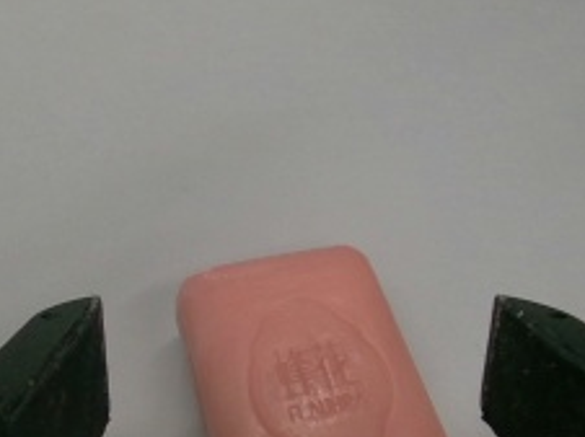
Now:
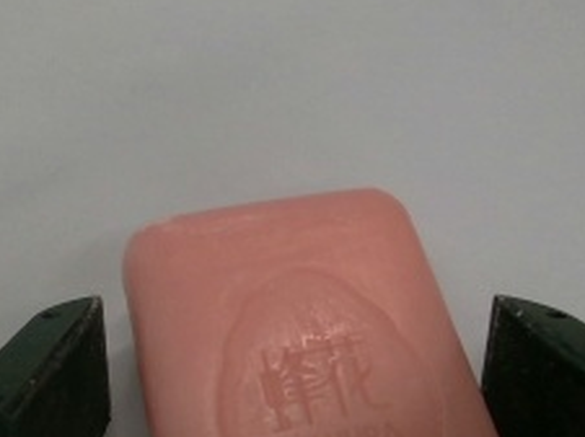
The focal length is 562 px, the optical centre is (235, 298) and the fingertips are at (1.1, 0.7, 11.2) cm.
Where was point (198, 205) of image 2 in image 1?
[222, 261]
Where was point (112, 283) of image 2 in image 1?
[164, 316]
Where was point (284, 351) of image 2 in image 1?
[290, 350]
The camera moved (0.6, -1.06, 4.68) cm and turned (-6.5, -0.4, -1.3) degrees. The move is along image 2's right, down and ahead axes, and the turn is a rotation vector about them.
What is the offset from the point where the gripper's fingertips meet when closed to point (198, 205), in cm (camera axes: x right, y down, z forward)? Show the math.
In image 1: (222, 261)
Lens distortion: small
Corrected for the turn = (222, 261) rotated by (6.5, 0.4, 1.3) degrees = (227, 196)
Disparity in x = 227 - 198 = 29 px
Pixels from centre = 227 - 235 = -8 px
Depth = (focal length × move right - pixels from centre × move ahead) / disparity = (562 × 0.6 - (-8) × 4.68) / 29 = (337.2 - (-37.44)) / 29 = 374.64 / 29 = 12.9 cm
Right of the camera = (x - centre x) × depth / focal length = (198 - 235) × 12.9 / 562 = -0.8 cm
Down from the camera = (y - centre y) × depth / focal length = (205 - 298) × 12.9 / 562 = -2.1 cm
From the fingertips = (right, down, depth) - fingertips = (-0.8, -2.1, 12.9) - (1.1, 0.7, 11.2) = (-1.9, -2.8, 1.7) cm
Is that point where the fingertips would close? no
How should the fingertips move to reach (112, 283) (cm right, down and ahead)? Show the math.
In image 1: (164, 316)
Lens distortion: small
Corrected for the turn = (164, 316) rotated by (6.5, 0.4, 1.3) degrees = (168, 251)
Disparity in x = 168 - 112 = 56 px
Pixels from centre = 168 - 235 = -67 px
Depth = (focal length × move right - pixels from centre × move ahead) / disparity = (562 × 0.6 - (-67) × 4.68) / 56 = (337.2 - (-313.56)) / 56 = 650.76 / 56 = 11.6 cm
Right of the camera = (x - centre x) × depth / focal length = (112 - 235) × 11.6 / 562 = -2.5 cm
Down from the camera = (y - centre y) × depth / focal length = (283 - 298) × 11.6 / 562 = -0.3 cm
From the fingertips = (right, down, depth) - fingertips = (-2.5, -0.3, 11.6) - (1.1, 0.7, 11.2) = (-3.6, -1.0, 0.4) cm
Is that point where the fingertips would close? maybe
